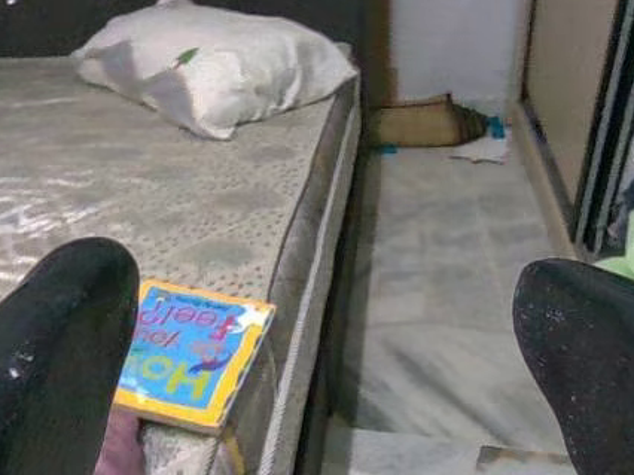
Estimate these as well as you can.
The estimated depth of the spot at (500, 261) from the camera is 139 cm.
Between the spot at (60, 152) and the book @ (188, 343), the more distant from the lens is the spot at (60, 152).
The dark sliding wardrobe @ (613, 57) has a depth from the camera of 109 cm.
From the lens, the spot at (213, 97) is about 110 cm away.
As for the spot at (280, 185) and the spot at (402, 292), the farther away is the spot at (402, 292).
The z-distance from the camera to the spot at (63, 294) is 8 cm.
The book @ (188, 343) and the dark sliding wardrobe @ (613, 57) are 90 cm apart.
The spot at (237, 93) appears at a camera distance of 111 cm.
